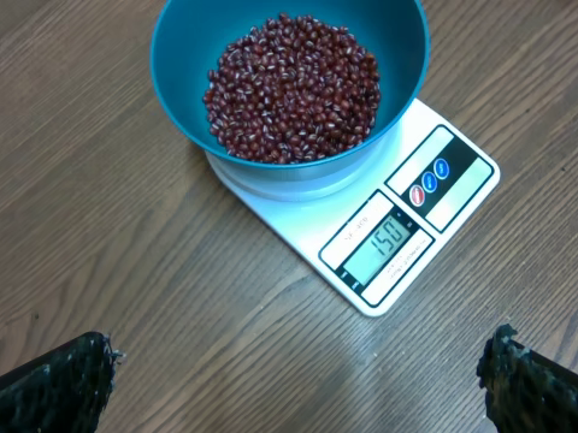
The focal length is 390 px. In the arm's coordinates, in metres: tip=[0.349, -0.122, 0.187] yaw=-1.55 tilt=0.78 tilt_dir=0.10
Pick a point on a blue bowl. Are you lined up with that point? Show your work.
Blue bowl: pixel (198, 24)
Spot straight below the gripper: (320, 349)
Error right in the image ~ -0.083 m
Error up in the image ~ 0.214 m
Image right, in the arm's axes = (cos(yaw), sin(yaw)) = (cos(-1.55), sin(-1.55)) = (0.021, -1.000)
Image up, in the arm's axes = (-sin(yaw), cos(yaw)) = (1.000, 0.021)
Move = error right * image right + error up * image up = -0.083 * (0.021, -1.000) + 0.214 * (1.000, 0.021) = (0.212, 0.087) m
New position = tip + move = (0.349, -0.122) + (0.212, 0.087) = (0.561, -0.035) m
Length of the move = sqrt(0.212**2 + 0.087**2) = 0.229 m
Lined up (within 0.02 m)? 0.229 >= 0.02, so no
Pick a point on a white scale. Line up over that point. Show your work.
White scale: pixel (369, 230)
Spot straight below the gripper: (320, 349)
Error right in the image ~ 0.036 m
Error up in the image ~ 0.082 m
Image right, in the arm's axes = (cos(yaw), sin(yaw)) = (cos(-1.55), sin(-1.55)) = (0.021, -1.000)
Image up, in the arm's axes = (-sin(yaw), cos(yaw)) = (1.000, 0.021)
Move = error right * image right + error up * image up = 0.036 * (0.021, -1.000) + 0.082 * (1.000, 0.021) = (0.083, -0.034) m
New position = tip + move = (0.349, -0.122) + (0.083, -0.034) = (0.432, -0.156) m
Length of the move = sqrt(0.083**2 + (-0.034)**2) = 0.090 m
Lined up before moving (within 0.02 m)? 0.090 >= 0.02, so no
